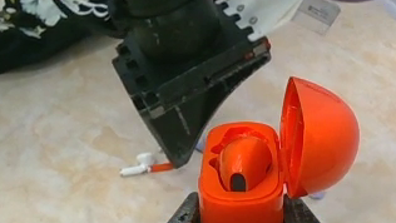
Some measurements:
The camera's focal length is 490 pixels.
Exceeds 2 inches in width: the lid near <321, 134>? Reply YES or NO.

NO

